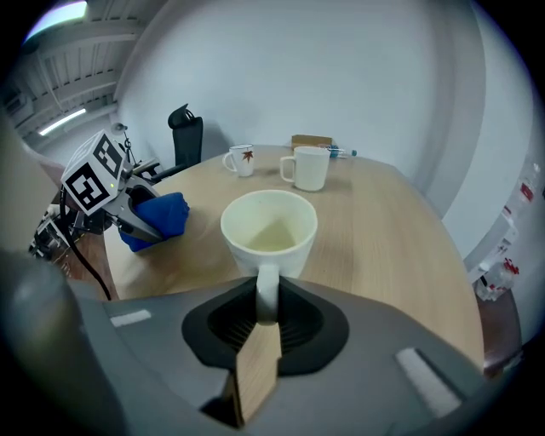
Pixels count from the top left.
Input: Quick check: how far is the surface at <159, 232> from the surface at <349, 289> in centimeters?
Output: Close to 30.5 centimetres.
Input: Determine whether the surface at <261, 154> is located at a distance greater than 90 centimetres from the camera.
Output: No
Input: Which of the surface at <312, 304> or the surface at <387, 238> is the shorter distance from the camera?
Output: The surface at <312, 304>, by the look of it.
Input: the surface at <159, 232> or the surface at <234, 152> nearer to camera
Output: The surface at <159, 232>, it seems.
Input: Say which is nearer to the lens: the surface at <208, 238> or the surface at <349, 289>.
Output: The surface at <349, 289>, by the look of it.
